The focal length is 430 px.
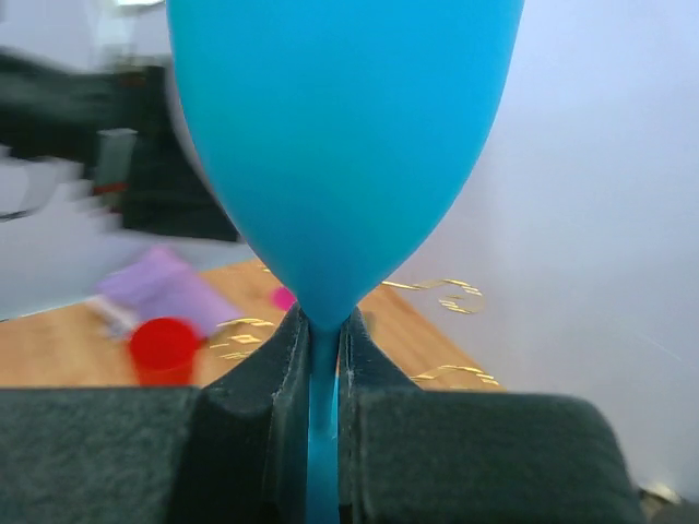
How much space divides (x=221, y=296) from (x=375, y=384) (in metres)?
0.728

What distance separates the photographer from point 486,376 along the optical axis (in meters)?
0.767

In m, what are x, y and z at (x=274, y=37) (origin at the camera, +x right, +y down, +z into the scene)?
(-0.012, -0.037, 0.071)

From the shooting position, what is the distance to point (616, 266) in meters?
0.570

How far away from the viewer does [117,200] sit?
238mm

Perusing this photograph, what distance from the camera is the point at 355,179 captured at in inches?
3.35

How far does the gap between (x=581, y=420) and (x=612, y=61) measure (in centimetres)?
63.5

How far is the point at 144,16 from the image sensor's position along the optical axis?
60.8cm

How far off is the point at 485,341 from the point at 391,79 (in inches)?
29.80

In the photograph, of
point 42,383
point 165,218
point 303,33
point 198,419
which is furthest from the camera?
point 42,383

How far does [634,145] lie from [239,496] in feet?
2.054

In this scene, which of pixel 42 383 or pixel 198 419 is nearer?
pixel 198 419

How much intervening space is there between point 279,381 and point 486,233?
683mm

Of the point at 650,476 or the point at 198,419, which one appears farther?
the point at 650,476

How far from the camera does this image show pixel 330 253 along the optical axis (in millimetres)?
96

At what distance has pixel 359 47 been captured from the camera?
0.234ft

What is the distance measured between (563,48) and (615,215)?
0.765 feet

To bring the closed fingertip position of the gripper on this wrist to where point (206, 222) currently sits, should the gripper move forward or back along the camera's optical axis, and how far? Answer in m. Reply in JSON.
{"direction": "forward", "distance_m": 0.123}

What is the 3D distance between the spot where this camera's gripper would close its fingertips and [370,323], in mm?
686

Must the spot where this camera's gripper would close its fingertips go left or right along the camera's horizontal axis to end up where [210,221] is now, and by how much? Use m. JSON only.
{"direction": "left", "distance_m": 0.081}

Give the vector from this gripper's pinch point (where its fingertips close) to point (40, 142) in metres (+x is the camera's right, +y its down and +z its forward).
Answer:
(-0.164, -0.085, 0.086)

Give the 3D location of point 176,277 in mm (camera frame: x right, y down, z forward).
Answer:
(-308, 34, 769)

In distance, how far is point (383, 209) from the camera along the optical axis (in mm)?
90

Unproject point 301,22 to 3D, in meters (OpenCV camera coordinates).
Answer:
(-0.007, -0.039, 0.070)

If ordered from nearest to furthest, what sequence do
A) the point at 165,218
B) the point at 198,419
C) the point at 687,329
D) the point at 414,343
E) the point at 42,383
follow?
the point at 198,419 < the point at 165,218 < the point at 687,329 < the point at 42,383 < the point at 414,343

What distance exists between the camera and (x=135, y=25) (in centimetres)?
60.9

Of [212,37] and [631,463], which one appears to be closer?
[212,37]
